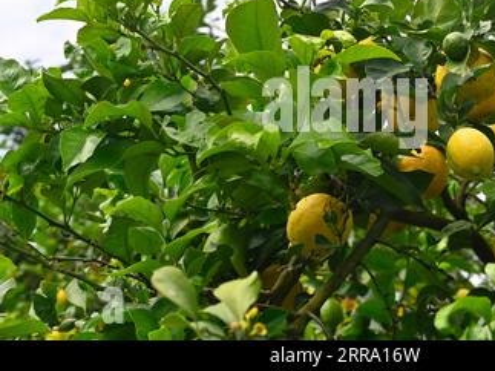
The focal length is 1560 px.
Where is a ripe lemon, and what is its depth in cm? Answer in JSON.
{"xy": [319, 221], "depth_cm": 172.0}
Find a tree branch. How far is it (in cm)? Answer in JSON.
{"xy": [339, 275], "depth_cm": 173.7}
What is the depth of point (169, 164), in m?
2.006
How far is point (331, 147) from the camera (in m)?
1.635
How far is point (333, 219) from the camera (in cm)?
173.8
